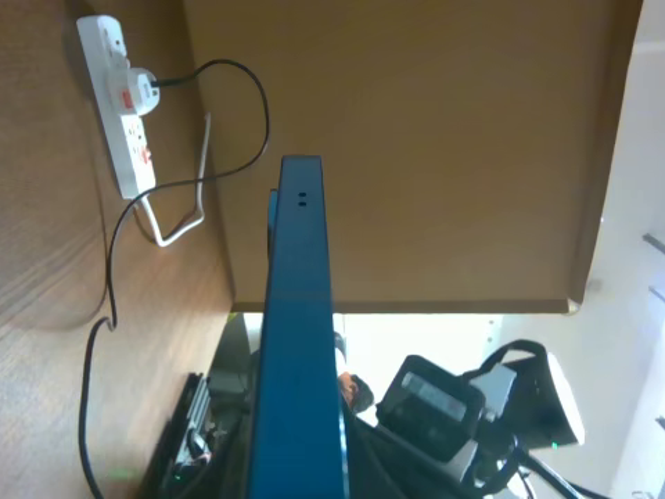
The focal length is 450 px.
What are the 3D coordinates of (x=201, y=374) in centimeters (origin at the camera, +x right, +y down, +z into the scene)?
(-22.7, 21.7, 76.4)

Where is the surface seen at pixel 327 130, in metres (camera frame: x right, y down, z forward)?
(-0.011, -0.235, 0.894)

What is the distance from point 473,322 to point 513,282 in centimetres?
195.8

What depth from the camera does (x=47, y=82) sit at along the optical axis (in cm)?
41.1

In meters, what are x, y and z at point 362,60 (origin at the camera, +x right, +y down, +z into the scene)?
(0.054, -0.350, 0.836)

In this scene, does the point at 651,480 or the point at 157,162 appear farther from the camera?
the point at 651,480

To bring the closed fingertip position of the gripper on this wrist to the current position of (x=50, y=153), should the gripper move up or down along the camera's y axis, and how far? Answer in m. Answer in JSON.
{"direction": "up", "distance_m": 0.125}

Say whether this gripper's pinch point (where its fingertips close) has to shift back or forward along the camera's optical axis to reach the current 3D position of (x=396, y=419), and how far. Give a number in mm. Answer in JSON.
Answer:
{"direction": "forward", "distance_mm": 134}

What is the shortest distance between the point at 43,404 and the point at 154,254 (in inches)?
11.03

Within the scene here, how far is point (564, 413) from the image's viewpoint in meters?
0.271

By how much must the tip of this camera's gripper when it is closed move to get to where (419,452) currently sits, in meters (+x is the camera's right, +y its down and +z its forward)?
(0.051, 0.071, 0.139)

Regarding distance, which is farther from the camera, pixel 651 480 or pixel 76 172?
pixel 651 480

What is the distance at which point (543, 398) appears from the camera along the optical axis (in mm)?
280

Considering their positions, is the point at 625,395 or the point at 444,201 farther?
the point at 625,395

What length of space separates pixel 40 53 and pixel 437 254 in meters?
0.806

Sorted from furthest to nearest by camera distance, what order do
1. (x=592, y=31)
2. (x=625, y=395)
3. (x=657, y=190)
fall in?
(x=625, y=395) → (x=657, y=190) → (x=592, y=31)

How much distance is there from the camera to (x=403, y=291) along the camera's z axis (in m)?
1.050

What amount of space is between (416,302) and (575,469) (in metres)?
3.303

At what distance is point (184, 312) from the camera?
737 millimetres

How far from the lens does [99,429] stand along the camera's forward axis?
1.536ft

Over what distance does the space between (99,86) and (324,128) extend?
47.5 centimetres

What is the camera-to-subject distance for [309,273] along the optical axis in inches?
3.91

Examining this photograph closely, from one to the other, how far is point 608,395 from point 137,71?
360.3 centimetres

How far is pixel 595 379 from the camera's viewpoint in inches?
122.44

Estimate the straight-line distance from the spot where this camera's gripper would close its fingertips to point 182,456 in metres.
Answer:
0.637

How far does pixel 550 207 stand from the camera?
94.5cm

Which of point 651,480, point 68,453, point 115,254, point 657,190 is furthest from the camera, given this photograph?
point 651,480
